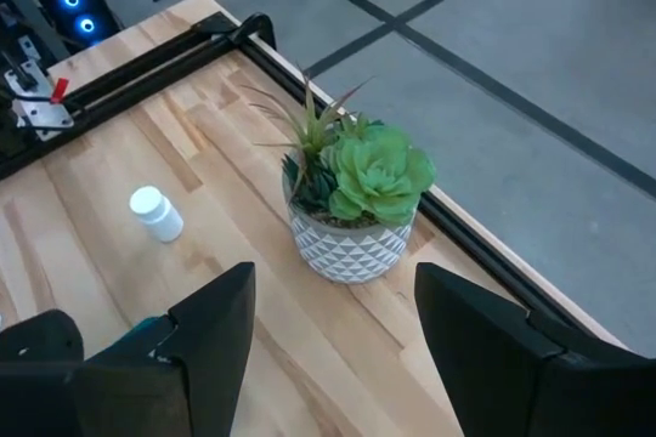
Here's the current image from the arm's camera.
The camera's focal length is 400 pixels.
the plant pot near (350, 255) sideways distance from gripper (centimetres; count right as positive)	3.0
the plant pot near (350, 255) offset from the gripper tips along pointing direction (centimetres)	24.1
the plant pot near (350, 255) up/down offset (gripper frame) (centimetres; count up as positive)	-10.9
